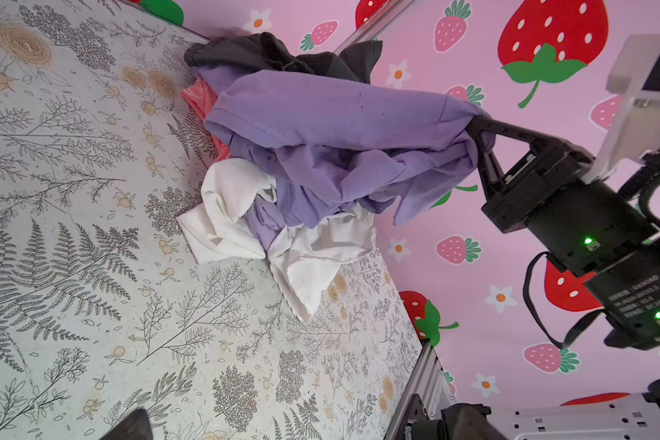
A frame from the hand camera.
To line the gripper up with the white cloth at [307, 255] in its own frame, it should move 0.01 m to the right and 0.13 m down.
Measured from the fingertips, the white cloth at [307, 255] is 0.36 m away.
